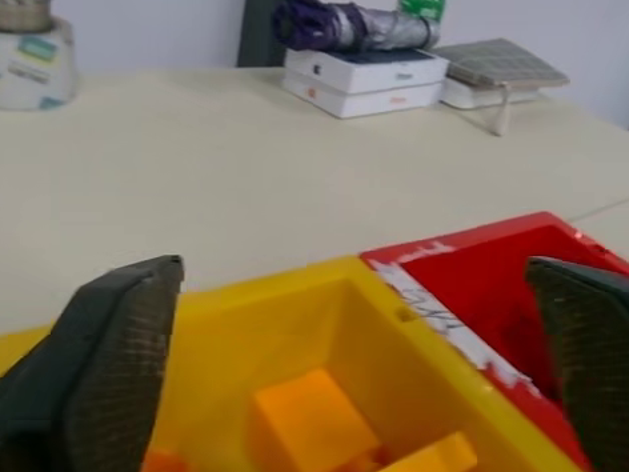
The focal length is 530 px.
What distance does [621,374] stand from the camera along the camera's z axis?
0.238ft

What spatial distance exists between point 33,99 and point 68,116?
0.099 feet

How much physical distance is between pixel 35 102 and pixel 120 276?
0.414m

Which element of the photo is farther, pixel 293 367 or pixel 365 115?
pixel 365 115

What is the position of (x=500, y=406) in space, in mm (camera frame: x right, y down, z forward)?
(54, 49, 153)

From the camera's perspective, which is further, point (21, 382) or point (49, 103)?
point (49, 103)

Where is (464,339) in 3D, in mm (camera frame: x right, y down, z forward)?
(49, 34, 175)

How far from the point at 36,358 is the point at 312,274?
0.132m

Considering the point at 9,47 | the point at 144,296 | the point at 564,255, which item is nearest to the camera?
the point at 144,296

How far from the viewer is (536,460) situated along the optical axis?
0.140 metres

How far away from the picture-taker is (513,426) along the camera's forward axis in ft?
0.485

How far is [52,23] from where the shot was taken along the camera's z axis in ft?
1.412

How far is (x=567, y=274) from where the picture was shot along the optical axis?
0.090m

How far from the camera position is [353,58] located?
560mm

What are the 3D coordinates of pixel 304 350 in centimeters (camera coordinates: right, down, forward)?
(-0.4, 4.3, 20.1)

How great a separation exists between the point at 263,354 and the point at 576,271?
0.408 feet

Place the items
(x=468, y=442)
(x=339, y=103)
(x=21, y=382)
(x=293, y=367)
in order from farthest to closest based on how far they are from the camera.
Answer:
(x=339, y=103)
(x=293, y=367)
(x=468, y=442)
(x=21, y=382)

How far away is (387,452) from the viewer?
185 mm

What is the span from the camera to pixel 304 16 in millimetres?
513

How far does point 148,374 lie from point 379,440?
0.128m

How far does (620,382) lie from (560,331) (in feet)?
0.061

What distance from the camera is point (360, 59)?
56.1cm

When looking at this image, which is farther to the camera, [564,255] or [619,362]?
[564,255]
